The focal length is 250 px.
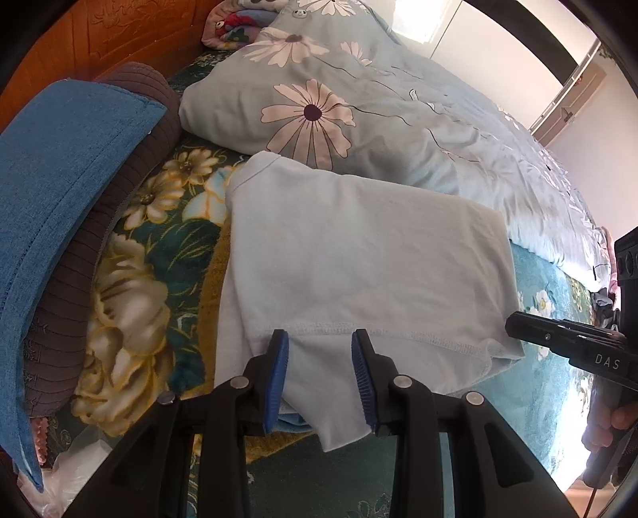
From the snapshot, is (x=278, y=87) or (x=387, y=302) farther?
(x=278, y=87)

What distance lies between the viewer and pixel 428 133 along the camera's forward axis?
0.305 m

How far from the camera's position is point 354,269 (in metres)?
0.149

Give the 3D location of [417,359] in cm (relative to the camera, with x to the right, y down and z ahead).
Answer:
(6.1, 5.2, 13.6)

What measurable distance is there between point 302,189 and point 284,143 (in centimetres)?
16.3

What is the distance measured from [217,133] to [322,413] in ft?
1.071

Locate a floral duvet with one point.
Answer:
[359,112]

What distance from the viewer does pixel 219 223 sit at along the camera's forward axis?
24.8cm

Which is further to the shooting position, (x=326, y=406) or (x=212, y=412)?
(x=326, y=406)

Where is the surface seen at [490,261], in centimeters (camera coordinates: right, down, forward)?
(14.5, -1.1, 17.0)

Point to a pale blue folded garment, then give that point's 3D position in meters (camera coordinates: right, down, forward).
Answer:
(359,263), at (0.026, -0.007, 0.151)

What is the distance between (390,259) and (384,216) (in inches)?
1.29

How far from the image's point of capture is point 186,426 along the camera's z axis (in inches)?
2.35

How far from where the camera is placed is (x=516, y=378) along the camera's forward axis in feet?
0.850

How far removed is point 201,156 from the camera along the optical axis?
27.3cm

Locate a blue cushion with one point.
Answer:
[60, 191]

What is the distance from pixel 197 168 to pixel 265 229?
213mm

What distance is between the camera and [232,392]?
0.237 feet

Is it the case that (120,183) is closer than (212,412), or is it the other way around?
(212,412)

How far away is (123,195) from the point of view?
19.8cm
